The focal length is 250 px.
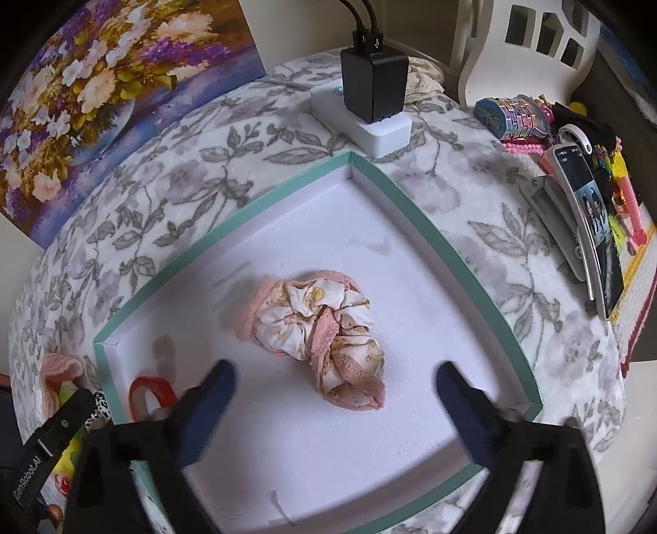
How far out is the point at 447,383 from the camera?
0.303 feet

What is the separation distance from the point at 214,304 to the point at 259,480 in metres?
0.137

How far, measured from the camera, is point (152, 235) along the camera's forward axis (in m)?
0.210

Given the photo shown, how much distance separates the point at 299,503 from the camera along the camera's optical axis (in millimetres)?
131

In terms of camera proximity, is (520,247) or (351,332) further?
(520,247)

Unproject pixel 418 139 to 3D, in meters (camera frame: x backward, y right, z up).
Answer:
(-0.208, 0.084, 0.148)

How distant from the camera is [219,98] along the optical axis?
0.274 m

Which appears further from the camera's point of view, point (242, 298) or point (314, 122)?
point (314, 122)

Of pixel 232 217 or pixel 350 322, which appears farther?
pixel 232 217

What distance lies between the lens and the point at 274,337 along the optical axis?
135 mm

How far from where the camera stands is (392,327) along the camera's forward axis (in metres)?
0.161

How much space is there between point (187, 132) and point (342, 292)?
0.318 metres

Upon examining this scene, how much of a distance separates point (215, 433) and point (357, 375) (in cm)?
12.0

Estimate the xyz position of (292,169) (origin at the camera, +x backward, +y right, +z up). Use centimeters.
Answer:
(-21.0, -3.6, 11.0)

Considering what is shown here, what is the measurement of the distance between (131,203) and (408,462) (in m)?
0.391

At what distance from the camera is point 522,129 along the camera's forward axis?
18.9cm

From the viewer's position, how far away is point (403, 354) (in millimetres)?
155

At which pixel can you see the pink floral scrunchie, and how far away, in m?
(320, 337), 0.133 m
